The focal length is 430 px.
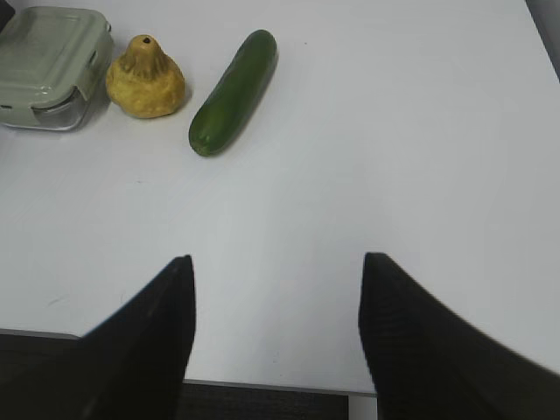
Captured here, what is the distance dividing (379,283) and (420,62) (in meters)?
0.452

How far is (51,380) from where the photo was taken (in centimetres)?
6.6

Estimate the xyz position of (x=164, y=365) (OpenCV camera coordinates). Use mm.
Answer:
(-25, 36, 91)

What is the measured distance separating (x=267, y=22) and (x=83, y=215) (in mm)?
319

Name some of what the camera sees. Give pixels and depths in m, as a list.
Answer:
- lunch box (48, 65): 0.395 m

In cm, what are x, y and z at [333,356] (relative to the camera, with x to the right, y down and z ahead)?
(3.8, 11.9, 31.5)

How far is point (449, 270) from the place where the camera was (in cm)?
35.5

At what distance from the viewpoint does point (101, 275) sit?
1.140 ft

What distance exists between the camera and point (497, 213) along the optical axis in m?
0.387

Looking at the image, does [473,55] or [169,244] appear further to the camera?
[473,55]

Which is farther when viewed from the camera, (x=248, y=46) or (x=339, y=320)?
(x=248, y=46)

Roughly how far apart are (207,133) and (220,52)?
0.157m

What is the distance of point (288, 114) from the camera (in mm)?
450

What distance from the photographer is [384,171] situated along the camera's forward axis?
410mm

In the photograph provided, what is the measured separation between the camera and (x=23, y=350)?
0.316 metres

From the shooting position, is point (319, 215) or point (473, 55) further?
point (473, 55)

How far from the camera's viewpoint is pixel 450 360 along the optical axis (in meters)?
0.071

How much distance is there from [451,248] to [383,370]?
0.290m
